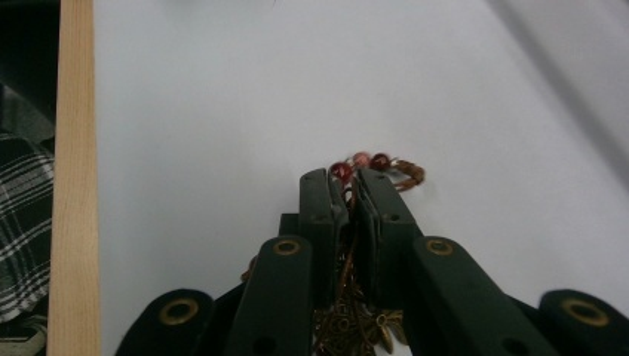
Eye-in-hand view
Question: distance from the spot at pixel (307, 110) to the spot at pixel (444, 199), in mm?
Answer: It comes to 72 mm.

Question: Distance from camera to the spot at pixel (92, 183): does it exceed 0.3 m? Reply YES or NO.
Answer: NO

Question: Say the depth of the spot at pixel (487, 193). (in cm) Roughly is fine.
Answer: Estimated at 13 cm.

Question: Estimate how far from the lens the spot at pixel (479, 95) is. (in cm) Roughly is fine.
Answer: Approximately 15 cm.

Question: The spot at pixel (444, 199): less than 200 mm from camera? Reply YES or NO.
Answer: YES

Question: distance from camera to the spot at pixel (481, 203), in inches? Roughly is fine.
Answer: I'd say 5 in.

